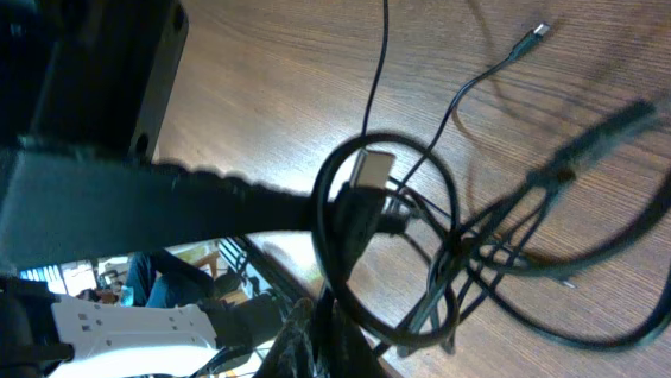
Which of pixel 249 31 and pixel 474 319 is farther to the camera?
pixel 249 31

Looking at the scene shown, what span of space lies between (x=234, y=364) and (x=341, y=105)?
338mm

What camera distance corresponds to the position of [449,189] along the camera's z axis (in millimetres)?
314

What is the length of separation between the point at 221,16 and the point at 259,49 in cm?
11.1

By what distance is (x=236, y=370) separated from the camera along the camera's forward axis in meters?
0.486

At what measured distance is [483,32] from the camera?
27.5cm

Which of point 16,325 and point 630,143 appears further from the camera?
point 16,325

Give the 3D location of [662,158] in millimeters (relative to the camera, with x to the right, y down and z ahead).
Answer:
(183, -17, 218)

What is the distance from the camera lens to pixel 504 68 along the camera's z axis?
0.271 meters

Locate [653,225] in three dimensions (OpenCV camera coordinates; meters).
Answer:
(0.186, 0.021, 0.228)

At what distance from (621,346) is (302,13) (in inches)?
15.86

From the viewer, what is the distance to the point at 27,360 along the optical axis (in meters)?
0.255

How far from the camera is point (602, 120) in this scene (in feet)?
0.769

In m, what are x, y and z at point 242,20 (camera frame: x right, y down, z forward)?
(-0.124, -0.226, 0.507)

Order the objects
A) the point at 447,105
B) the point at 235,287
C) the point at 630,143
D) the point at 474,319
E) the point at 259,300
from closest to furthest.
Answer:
the point at 630,143 → the point at 447,105 → the point at 474,319 → the point at 259,300 → the point at 235,287

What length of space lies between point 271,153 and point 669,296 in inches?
16.70

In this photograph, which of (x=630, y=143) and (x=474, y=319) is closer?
(x=630, y=143)

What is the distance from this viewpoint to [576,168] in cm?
25.1

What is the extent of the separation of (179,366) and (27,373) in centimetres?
17.8

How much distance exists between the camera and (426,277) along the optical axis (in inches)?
14.52

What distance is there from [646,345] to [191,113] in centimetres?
69.0

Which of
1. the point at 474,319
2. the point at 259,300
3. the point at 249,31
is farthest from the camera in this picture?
the point at 259,300

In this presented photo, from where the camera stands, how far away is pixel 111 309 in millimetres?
357
